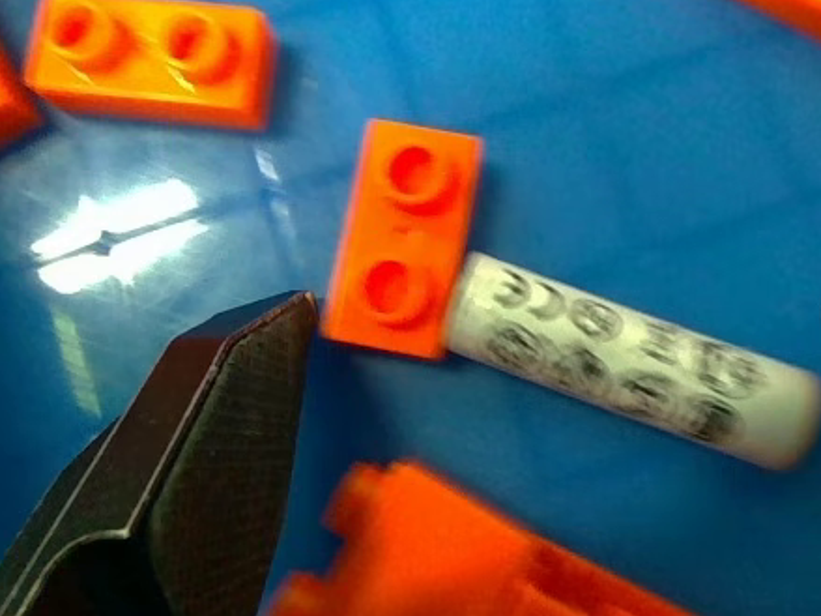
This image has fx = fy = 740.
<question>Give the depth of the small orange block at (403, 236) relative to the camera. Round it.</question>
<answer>10 cm.</answer>
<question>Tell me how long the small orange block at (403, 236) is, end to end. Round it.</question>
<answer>3 cm.</answer>
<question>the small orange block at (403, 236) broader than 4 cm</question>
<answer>Nope.</answer>
